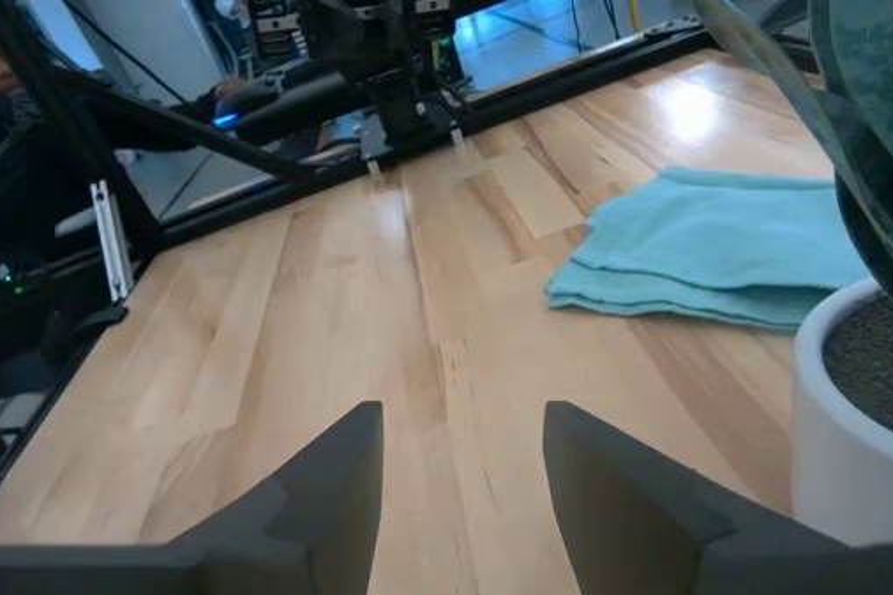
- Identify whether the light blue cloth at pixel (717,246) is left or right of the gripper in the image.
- right
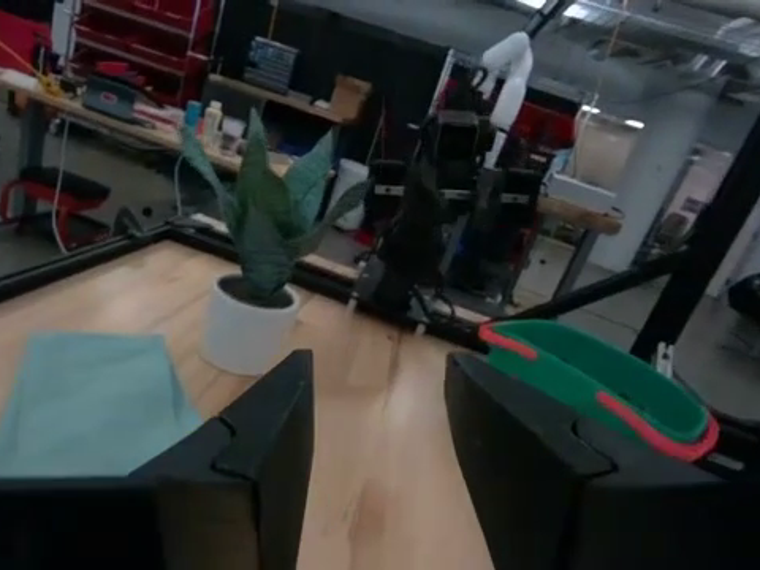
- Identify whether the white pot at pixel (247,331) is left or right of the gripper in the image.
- left
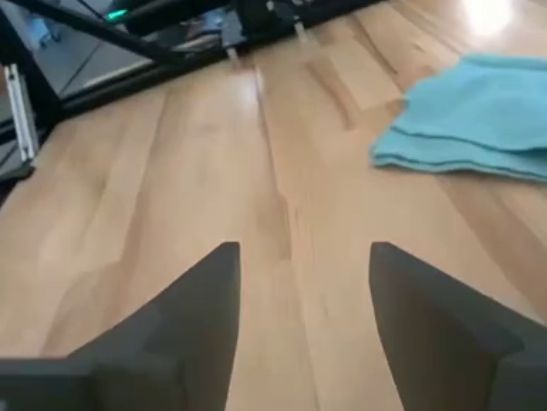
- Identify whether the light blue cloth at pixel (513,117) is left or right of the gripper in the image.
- right
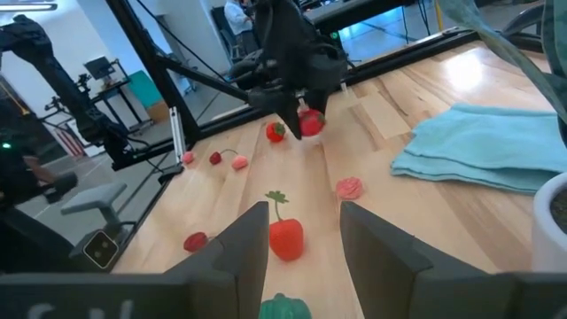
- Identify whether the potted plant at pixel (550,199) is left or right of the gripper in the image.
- right
